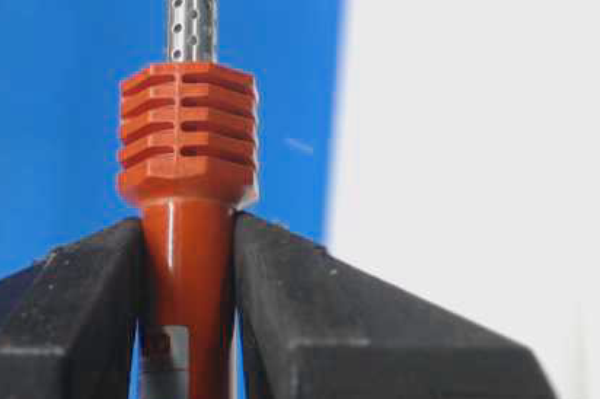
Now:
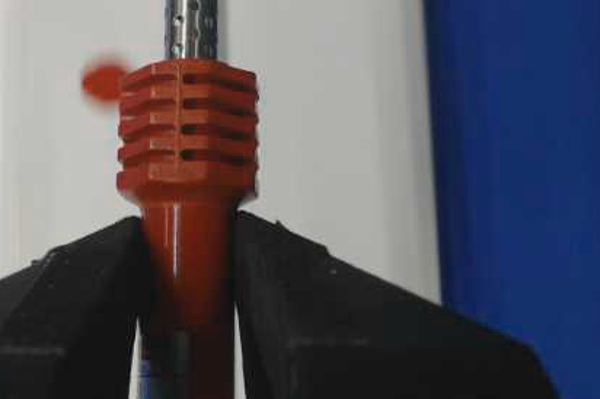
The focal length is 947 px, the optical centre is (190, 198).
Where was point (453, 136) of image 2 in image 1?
out of view
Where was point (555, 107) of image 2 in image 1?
out of view
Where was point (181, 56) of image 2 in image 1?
moved
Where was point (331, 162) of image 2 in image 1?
out of view
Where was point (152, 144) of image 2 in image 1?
moved
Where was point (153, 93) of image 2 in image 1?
moved
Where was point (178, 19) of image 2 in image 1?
moved
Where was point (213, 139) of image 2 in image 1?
moved
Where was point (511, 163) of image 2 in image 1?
out of view
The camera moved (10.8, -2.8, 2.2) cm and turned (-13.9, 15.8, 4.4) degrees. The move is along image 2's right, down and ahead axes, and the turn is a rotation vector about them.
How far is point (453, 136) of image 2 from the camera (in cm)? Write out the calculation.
In image 1: out of view, so can't triangulate
Depth: about 32.2 cm
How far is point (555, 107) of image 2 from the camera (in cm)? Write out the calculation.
In image 1: out of view, so can't triangulate
Depth: about 32.8 cm
